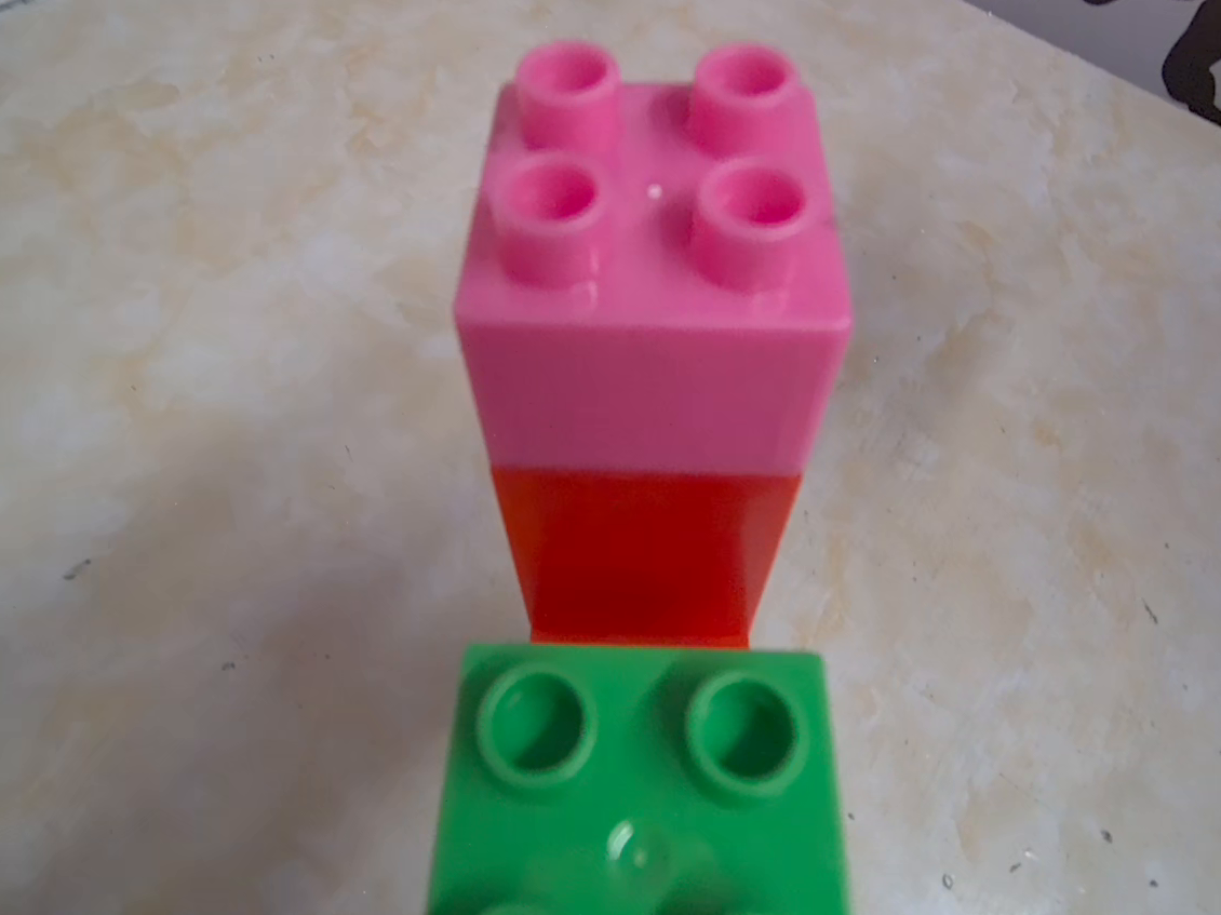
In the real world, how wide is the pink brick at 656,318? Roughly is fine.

Approximately 3 centimetres.

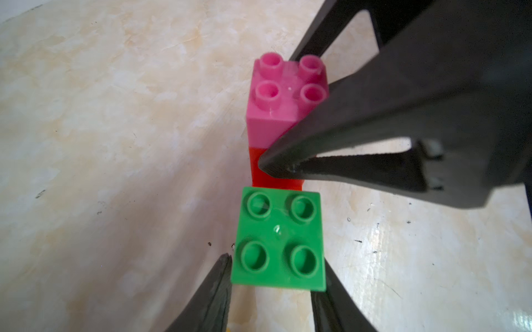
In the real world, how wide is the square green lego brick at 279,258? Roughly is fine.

Approximately 3 centimetres.

